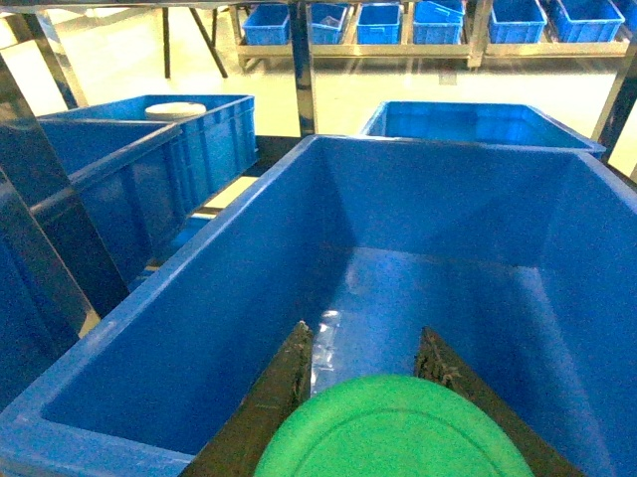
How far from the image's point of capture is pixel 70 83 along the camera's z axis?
102.2 centimetres

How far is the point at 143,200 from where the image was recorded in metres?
0.563

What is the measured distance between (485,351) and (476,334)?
0.027 metres

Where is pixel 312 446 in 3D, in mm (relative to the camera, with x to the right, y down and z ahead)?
(-2, 32, 63)

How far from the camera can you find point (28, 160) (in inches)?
11.11

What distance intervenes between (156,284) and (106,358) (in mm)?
55

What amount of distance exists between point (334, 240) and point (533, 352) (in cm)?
30.5

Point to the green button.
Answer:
[393, 427]

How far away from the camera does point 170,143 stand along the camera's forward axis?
24.40 inches

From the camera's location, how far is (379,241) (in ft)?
1.969

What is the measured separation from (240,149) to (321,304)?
21.59 inches

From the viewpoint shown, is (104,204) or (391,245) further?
(391,245)

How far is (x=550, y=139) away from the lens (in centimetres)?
68.8

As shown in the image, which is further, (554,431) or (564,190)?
(564,190)

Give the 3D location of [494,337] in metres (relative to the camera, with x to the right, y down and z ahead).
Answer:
(0.191, 0.103, 0.454)

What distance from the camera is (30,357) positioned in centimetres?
38.6

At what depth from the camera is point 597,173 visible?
16.60 inches

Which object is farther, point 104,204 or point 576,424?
point 104,204
